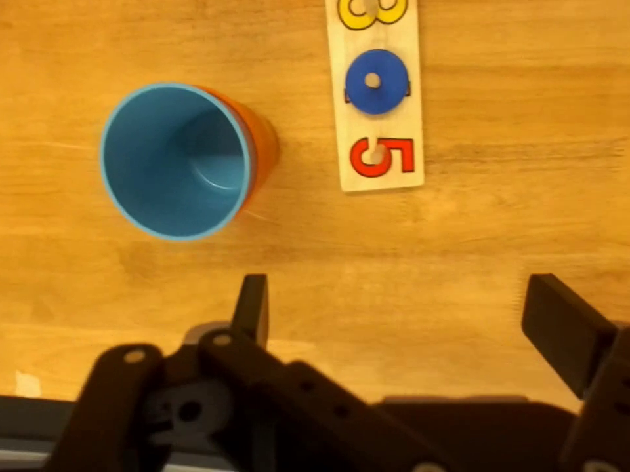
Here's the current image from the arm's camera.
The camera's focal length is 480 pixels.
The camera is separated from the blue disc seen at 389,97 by 292 mm.
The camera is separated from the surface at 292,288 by 359 mm.
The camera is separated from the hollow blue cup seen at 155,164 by 290 mm.
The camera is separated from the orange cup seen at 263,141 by 284 mm.
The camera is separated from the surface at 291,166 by 335 mm.
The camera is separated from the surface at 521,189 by 314 mm.
